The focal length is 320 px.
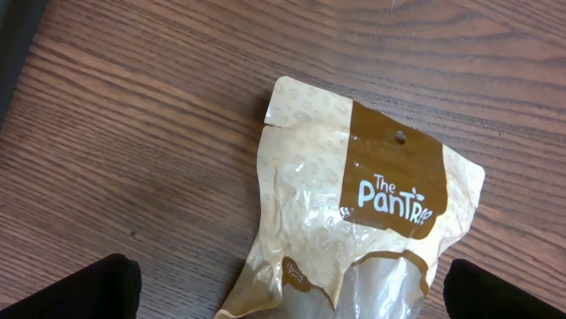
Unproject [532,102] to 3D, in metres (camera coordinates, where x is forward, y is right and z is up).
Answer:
(0.214, 0.169, 0.039)

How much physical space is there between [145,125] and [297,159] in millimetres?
111

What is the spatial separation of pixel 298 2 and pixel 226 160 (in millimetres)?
114

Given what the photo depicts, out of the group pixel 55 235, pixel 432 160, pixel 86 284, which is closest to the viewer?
pixel 86 284

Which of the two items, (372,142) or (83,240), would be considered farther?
(83,240)

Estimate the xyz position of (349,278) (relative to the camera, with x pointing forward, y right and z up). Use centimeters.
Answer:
(16.4, 3.4, -6.1)

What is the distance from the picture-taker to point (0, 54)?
17.9cm

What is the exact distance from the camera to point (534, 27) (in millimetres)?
215

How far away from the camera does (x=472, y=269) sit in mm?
83

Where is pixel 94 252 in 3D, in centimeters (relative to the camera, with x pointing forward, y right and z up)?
(20.8, -12.1, -6.0)

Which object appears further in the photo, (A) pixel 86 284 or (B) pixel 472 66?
(B) pixel 472 66

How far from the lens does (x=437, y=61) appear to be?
21.3cm

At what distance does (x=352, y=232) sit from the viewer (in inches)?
6.06

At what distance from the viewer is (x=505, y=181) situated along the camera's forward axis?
213 mm

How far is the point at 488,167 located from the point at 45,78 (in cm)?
29.6

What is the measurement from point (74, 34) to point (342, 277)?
0.722 ft

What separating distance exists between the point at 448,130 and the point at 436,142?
2.6cm

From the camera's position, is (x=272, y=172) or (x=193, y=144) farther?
(x=193, y=144)

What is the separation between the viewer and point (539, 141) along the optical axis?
21.4 centimetres

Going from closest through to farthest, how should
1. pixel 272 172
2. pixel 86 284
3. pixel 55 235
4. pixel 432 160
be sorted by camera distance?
pixel 86 284 → pixel 272 172 → pixel 432 160 → pixel 55 235

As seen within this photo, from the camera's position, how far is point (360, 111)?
17.4cm

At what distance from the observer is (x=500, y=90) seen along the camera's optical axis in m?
0.214

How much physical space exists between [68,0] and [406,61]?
8.78 inches
